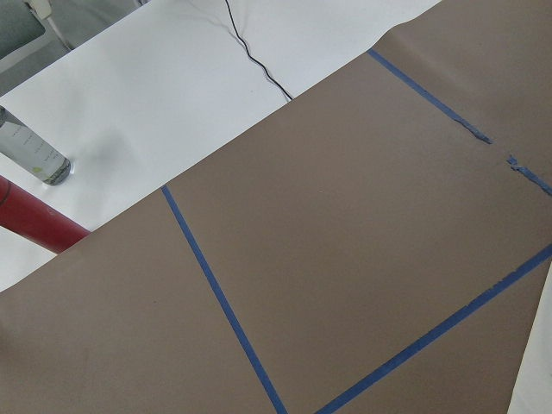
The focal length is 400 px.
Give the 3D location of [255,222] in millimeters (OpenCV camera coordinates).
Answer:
(-29, 18, 564)

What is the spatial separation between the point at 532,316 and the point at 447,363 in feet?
0.336

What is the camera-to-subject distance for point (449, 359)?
423mm

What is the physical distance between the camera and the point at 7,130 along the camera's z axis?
0.734m

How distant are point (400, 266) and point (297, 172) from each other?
19.9 cm

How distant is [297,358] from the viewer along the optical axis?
464 mm

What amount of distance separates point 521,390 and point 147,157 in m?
0.722

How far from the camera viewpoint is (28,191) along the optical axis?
2.834ft

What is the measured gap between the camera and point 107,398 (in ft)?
1.645

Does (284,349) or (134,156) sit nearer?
(284,349)

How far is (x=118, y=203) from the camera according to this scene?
782mm

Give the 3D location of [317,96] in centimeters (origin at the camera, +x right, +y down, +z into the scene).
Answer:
(6.6, -18.1, 64.1)

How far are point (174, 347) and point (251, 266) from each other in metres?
0.141

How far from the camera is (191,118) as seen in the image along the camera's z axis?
84.1 centimetres

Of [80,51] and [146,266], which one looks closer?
[146,266]

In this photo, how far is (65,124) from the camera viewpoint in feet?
3.082

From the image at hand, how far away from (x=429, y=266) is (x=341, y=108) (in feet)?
0.910

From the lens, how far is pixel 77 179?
2.767 feet

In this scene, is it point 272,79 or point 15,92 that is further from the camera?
point 15,92

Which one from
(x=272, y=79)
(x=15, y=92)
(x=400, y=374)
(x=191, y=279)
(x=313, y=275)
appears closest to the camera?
(x=400, y=374)

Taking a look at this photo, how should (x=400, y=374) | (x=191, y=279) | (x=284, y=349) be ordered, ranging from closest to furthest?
(x=400, y=374), (x=284, y=349), (x=191, y=279)

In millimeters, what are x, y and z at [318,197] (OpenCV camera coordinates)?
(58, -16, 555)

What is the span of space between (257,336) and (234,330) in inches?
1.25
